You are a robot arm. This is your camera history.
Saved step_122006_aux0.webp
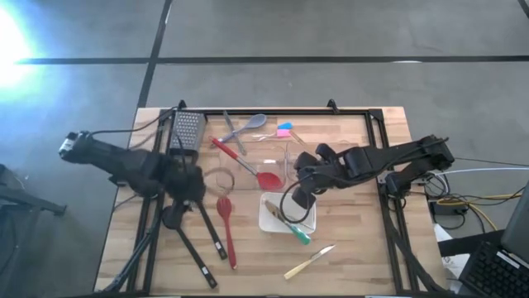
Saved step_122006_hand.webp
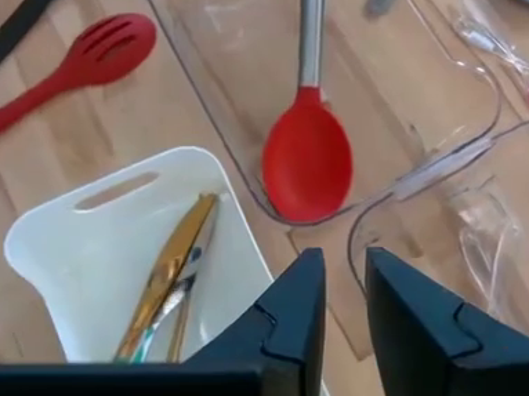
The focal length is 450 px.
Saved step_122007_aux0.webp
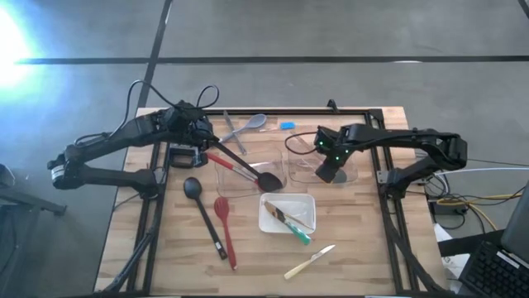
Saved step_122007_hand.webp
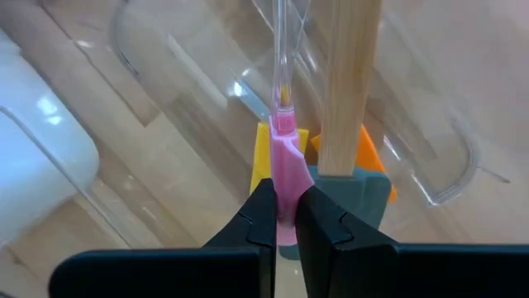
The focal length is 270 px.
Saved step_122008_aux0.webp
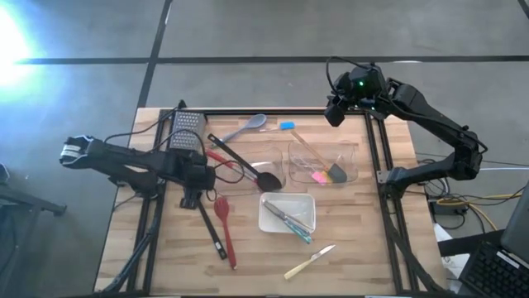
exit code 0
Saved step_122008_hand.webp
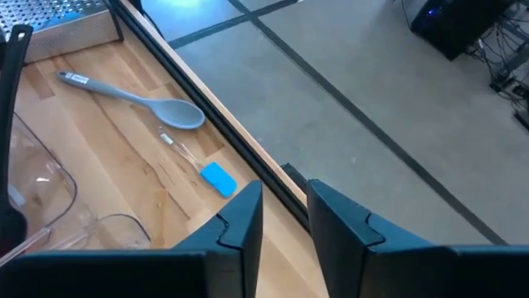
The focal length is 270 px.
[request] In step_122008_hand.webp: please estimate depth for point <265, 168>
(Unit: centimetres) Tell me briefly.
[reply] Looking through the camera, point <265, 168> is about 45.0 centimetres away.
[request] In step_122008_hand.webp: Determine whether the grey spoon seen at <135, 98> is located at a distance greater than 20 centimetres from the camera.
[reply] Yes.
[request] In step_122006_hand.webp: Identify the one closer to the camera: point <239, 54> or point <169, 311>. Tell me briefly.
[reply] Looking at point <239, 54> and point <169, 311>, what sits nearer the lens is point <169, 311>.
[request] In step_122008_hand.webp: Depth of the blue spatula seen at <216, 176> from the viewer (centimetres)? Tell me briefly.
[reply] The distance from the camera to the blue spatula seen at <216, 176> is 43.9 centimetres.
